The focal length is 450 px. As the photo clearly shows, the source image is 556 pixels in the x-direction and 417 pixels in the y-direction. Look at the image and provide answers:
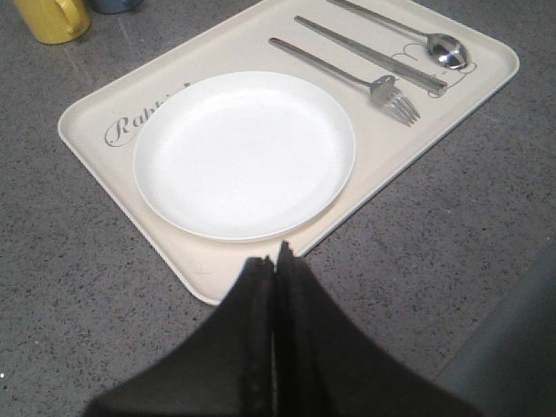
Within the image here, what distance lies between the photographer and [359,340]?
0.079m

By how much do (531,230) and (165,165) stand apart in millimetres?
291

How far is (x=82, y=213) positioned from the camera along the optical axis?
14.37 inches

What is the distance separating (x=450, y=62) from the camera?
437mm

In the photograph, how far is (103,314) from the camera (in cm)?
31.6

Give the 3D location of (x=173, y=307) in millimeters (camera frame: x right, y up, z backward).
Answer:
(-73, -68, -315)

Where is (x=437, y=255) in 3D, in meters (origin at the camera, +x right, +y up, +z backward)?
(0.115, -0.034, -0.325)

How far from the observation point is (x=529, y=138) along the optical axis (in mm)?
381

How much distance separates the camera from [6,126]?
0.428 m

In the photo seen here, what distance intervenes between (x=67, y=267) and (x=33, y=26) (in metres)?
0.304

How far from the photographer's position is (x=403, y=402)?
60 millimetres

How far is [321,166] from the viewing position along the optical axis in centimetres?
37.0

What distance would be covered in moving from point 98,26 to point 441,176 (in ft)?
1.382

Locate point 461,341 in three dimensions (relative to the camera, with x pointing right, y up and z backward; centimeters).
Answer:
(11.7, -8.4, -29.2)

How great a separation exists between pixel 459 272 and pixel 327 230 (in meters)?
0.096

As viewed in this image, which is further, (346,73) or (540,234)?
(346,73)

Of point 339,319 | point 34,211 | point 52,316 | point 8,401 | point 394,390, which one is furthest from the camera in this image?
point 34,211

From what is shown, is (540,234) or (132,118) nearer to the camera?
(540,234)

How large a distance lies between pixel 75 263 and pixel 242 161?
152 millimetres

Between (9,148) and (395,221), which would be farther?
(9,148)

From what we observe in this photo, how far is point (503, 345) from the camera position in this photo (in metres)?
0.289

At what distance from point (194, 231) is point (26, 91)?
0.269 meters

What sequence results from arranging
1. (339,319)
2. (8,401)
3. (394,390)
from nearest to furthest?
(394,390), (339,319), (8,401)
